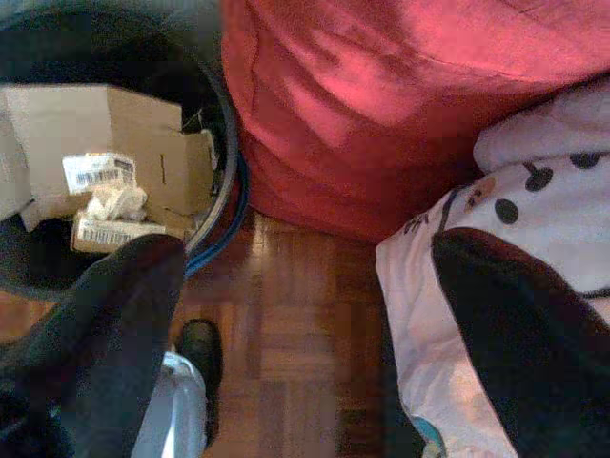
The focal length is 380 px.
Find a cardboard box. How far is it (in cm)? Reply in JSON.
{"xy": [60, 121], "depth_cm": 45.7}
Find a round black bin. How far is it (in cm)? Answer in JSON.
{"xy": [119, 48], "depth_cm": 43.4}
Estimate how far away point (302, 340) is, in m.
0.636
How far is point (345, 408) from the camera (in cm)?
62.4
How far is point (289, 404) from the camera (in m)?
0.619
